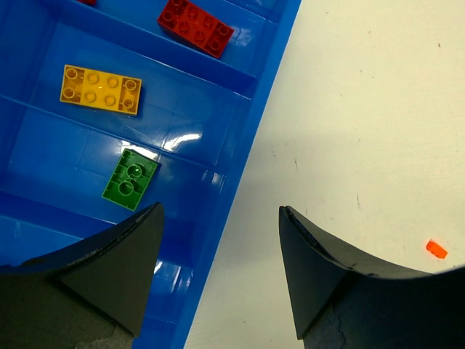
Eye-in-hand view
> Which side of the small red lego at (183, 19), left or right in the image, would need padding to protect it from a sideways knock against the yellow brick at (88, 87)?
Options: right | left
left
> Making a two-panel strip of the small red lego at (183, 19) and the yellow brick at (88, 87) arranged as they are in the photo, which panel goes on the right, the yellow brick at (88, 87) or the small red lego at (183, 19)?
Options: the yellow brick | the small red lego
the small red lego
